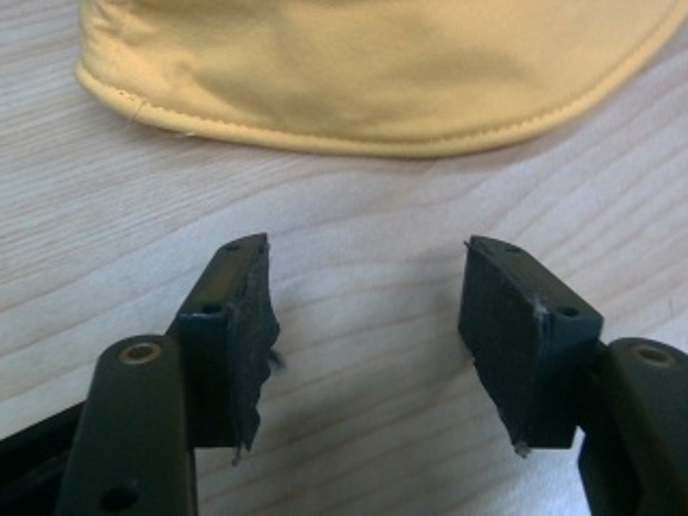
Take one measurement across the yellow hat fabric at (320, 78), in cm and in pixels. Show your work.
True size: about 14.2 cm
Opposite edges: (80, 78), (626, 78)
Size in the image = 626 - 80 = 546 px
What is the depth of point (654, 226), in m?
0.115
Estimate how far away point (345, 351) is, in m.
0.110
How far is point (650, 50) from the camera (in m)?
0.125
